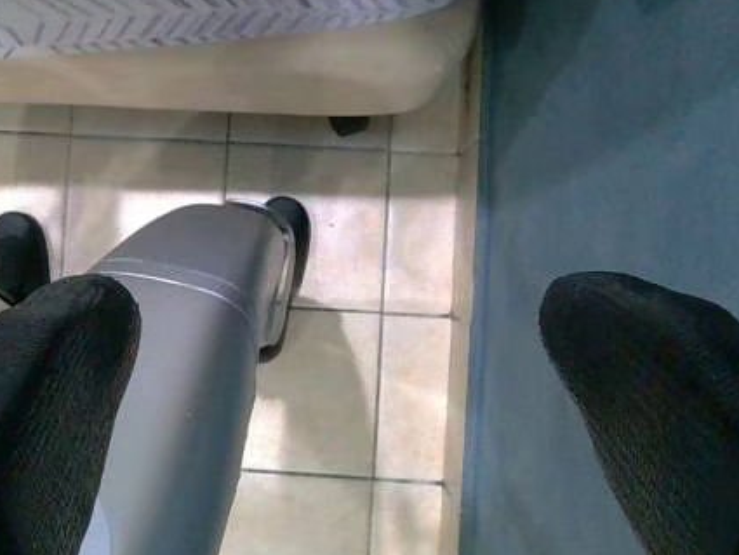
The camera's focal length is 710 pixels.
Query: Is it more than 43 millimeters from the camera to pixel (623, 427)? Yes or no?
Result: Yes.
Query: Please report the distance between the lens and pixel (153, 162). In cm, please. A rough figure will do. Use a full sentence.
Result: From the lens, pixel (153, 162) is about 75 centimeters away.
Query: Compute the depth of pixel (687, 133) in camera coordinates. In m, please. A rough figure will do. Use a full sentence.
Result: Looking through the camera, pixel (687, 133) is about 0.35 meters away.
